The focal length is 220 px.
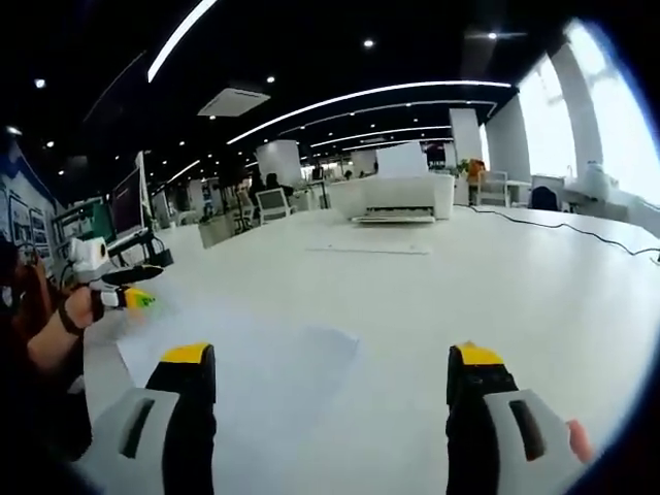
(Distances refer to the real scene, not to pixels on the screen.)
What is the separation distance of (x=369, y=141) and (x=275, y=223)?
5.382 m

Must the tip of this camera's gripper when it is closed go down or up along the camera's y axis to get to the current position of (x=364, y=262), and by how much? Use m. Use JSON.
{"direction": "up", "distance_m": 0.032}

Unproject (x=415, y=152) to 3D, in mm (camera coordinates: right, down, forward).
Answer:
(371, -432, 835)

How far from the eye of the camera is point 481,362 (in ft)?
0.217

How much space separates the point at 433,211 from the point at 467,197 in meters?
2.647

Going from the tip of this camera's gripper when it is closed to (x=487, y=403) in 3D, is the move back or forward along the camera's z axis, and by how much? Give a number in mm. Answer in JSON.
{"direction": "back", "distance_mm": 82}

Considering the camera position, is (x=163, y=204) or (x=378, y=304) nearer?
(x=378, y=304)

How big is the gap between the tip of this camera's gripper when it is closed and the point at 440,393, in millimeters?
98

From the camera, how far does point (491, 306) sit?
211 mm

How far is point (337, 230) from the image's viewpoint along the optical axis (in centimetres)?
68.0

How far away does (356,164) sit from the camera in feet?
17.956

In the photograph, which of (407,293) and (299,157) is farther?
(299,157)

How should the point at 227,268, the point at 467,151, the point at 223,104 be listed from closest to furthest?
the point at 227,268
the point at 223,104
the point at 467,151

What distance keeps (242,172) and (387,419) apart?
5119 millimetres

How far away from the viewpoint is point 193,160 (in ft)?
14.916

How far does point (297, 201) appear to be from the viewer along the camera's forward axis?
3581 mm

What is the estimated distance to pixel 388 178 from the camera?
25.74 inches

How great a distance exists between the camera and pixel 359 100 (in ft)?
13.467

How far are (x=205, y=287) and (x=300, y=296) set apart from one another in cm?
22.8

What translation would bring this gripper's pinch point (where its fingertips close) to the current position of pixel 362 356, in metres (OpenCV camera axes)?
(0.020, 0.048, 0.065)

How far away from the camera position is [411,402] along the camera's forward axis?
0.429 ft

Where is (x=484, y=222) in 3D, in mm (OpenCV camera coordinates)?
(479, -88, 552)

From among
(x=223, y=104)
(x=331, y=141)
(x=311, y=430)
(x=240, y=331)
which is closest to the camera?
(x=311, y=430)

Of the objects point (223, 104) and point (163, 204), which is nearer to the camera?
point (223, 104)

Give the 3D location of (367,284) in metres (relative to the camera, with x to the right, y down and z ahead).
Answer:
(0.057, 0.052, 0.329)

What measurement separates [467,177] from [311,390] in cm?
322.1

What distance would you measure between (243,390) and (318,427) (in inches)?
3.18
